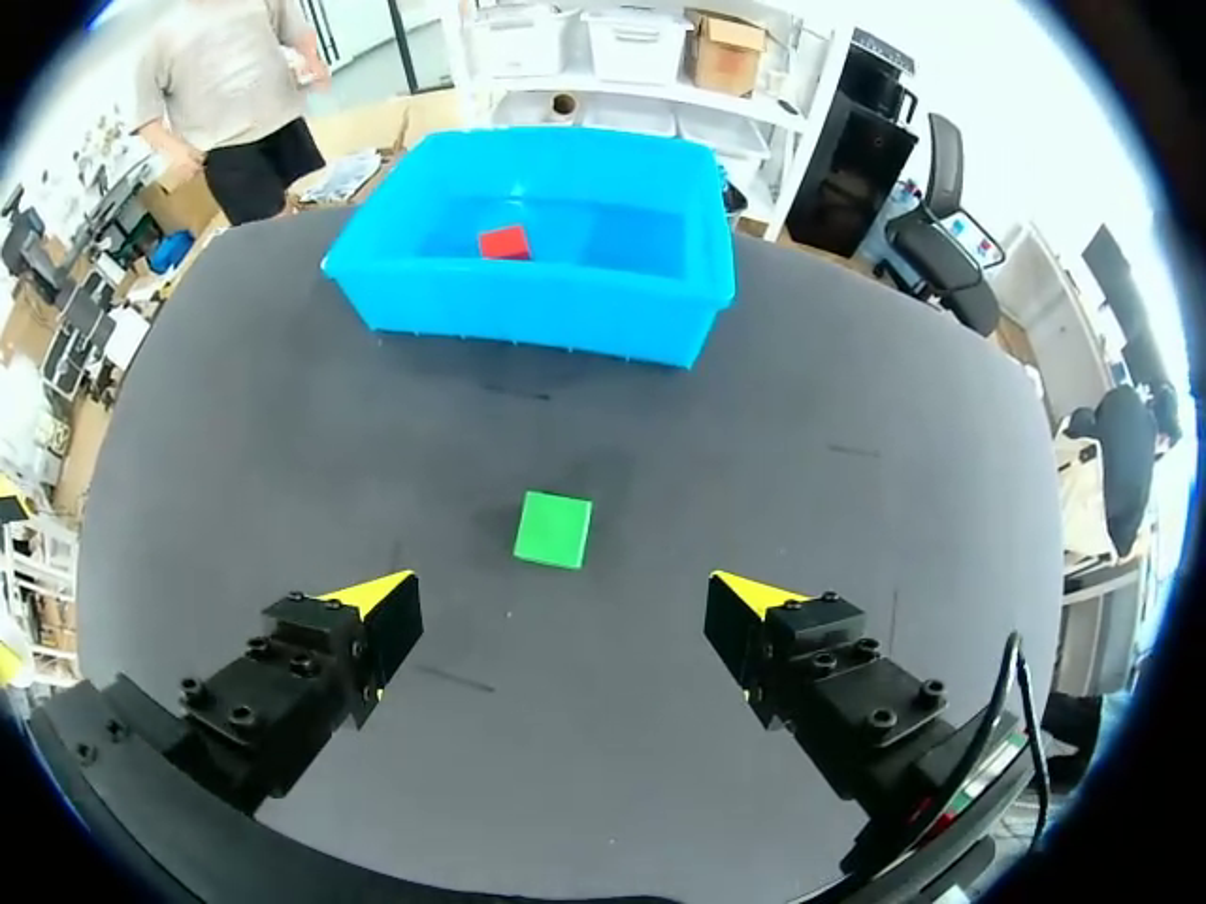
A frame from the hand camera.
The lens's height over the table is 19.6cm.
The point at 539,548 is 2.7cm above the table.
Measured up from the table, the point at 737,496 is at 0.0cm.
